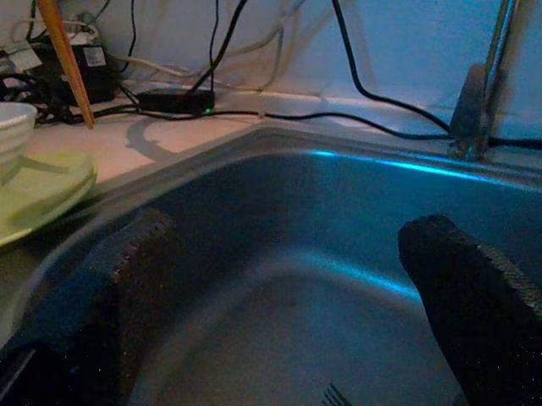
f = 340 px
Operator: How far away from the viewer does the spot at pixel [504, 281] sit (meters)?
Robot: Looks like 0.065 m.
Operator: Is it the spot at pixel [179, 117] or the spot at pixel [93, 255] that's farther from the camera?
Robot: Farther: the spot at pixel [179, 117]
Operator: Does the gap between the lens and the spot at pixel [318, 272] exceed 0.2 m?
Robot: yep
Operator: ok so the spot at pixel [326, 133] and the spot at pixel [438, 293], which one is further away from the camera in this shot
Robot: The spot at pixel [326, 133] sits farther back.
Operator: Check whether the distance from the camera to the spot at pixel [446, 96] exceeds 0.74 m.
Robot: nope
